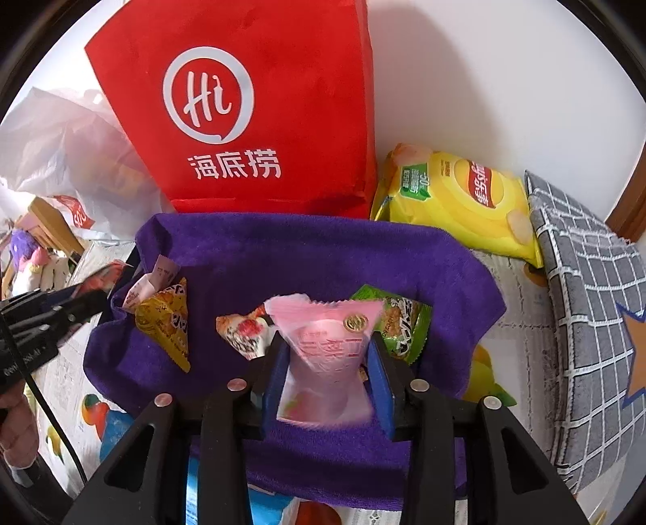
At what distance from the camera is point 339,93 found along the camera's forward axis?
0.382 feet

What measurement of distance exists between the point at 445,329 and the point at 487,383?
6.2 cm

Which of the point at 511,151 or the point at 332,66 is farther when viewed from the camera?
the point at 511,151

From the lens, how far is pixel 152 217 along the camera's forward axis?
0.24 meters

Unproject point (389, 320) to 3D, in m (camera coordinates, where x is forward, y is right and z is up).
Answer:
(0.147, 0.038, -0.028)

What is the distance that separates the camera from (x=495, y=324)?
0.573ft

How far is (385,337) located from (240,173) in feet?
0.56

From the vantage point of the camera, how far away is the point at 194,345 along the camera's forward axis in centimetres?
19.3

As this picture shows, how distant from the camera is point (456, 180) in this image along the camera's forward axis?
20.5 centimetres

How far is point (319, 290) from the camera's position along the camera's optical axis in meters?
0.21

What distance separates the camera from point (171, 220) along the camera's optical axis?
24.4 cm

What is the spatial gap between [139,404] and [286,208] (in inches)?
9.26

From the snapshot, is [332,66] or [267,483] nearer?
[332,66]

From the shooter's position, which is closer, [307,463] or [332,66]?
[332,66]

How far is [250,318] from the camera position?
5.38 inches

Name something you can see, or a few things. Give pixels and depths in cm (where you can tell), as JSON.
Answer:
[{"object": "grey checked cushion", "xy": [585, 282]}, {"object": "yellow triangular snack", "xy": [169, 323], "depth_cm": 17.0}, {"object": "red Haidilao bag", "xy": [250, 113], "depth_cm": 13.7}, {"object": "purple towel", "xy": [323, 250], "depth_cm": 22.4}, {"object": "green packet", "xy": [399, 327], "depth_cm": 14.9}, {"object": "red-and-white wrapped snack", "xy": [242, 330], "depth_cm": 13.2}]

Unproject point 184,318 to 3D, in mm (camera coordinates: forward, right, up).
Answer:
(192, -127, -39)

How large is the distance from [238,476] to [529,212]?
297mm
